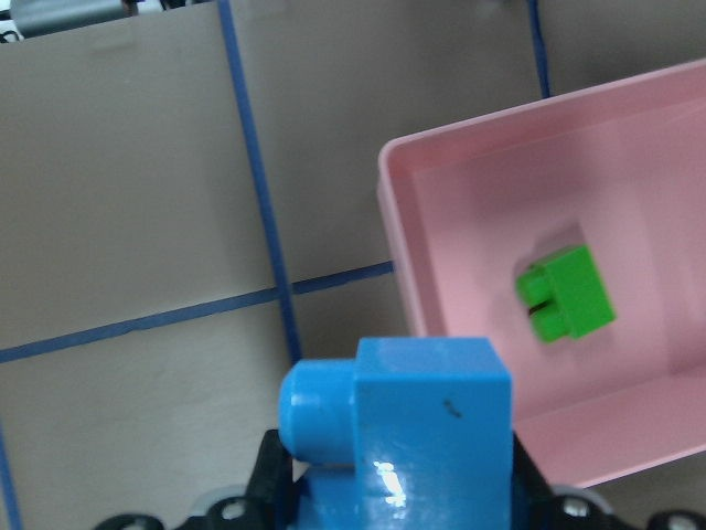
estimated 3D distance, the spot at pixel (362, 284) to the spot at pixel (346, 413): 28.2 cm
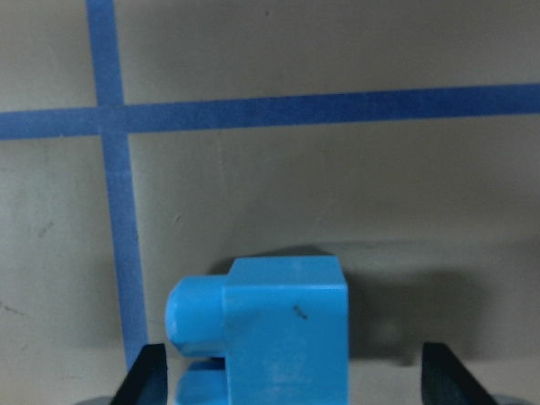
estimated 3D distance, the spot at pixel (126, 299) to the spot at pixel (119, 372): 3.1 cm
